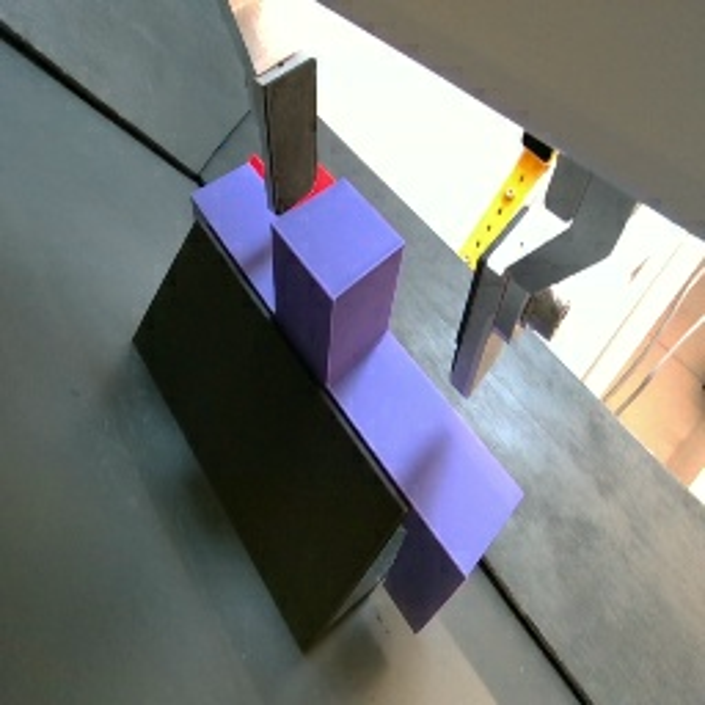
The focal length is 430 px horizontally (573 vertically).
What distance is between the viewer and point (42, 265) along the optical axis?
170 mm

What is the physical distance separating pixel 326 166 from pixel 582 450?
37.6 centimetres

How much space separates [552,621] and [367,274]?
287mm

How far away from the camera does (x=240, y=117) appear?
563mm

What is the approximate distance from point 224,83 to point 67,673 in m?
0.545

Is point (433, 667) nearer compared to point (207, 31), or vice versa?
point (433, 667)

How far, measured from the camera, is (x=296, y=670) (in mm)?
129

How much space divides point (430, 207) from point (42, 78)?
1.610 ft

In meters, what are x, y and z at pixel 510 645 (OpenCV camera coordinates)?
(0.106, 0.138, 0.271)

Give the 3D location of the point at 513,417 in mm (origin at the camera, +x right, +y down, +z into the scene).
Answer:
(157, 43, 398)

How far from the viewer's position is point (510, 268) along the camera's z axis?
10.3 centimetres

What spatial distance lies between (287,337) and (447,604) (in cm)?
16.3

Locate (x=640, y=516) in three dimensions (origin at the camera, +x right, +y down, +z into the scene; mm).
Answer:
(254, 103, 366)

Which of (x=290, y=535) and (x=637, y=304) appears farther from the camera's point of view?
(x=637, y=304)

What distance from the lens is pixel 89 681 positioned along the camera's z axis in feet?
0.285

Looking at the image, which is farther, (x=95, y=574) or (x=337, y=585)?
(x=337, y=585)

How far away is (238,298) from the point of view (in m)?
0.161

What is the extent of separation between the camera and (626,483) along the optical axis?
380 millimetres

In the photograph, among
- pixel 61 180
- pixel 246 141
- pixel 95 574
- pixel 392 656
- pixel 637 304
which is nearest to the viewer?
pixel 95 574

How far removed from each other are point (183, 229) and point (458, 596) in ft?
0.926

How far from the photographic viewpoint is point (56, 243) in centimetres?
18.8

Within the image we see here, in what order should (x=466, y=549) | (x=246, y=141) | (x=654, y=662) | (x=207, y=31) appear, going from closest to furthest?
(x=466, y=549) < (x=654, y=662) < (x=207, y=31) < (x=246, y=141)

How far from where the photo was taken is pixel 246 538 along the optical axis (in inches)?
5.87
